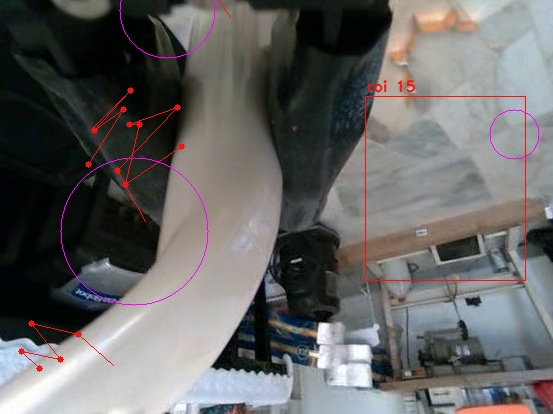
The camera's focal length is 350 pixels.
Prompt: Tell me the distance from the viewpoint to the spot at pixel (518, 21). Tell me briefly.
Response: Roughly 84.7 cm from the viewpoint.

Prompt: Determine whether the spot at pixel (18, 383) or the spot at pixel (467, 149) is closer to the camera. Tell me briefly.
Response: The closer one is the spot at pixel (18, 383).

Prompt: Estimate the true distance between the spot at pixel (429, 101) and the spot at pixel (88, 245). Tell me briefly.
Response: Roughly 101.9 cm.

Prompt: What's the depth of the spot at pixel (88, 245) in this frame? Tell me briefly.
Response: About 84.6 cm.

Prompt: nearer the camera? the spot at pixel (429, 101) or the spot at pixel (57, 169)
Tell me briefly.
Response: The spot at pixel (57, 169) sits closer.

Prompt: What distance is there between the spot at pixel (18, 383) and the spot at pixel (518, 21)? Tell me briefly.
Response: My estimate is 112.2 cm.

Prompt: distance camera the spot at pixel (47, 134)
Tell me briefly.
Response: Close to 79.9 cm.

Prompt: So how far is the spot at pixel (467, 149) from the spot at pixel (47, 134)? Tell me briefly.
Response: I get 127.6 cm.

